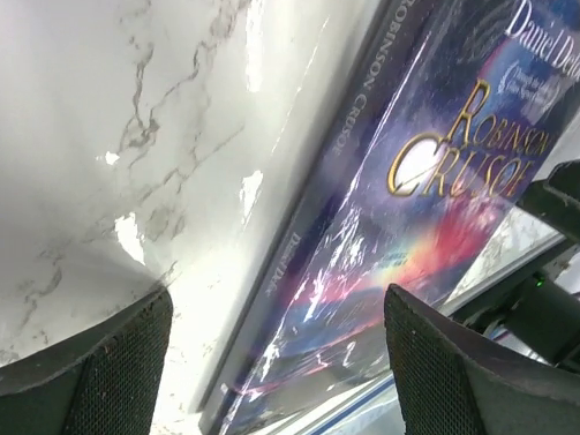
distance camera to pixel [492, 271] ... 36.9 centimeters
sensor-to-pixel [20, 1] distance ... 8.2 centimeters
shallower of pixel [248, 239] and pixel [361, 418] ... Pixel [248, 239]
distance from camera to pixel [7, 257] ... 10.7 centimeters
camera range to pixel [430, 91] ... 13.9 centimeters
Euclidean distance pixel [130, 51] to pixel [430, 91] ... 8.7 centimeters
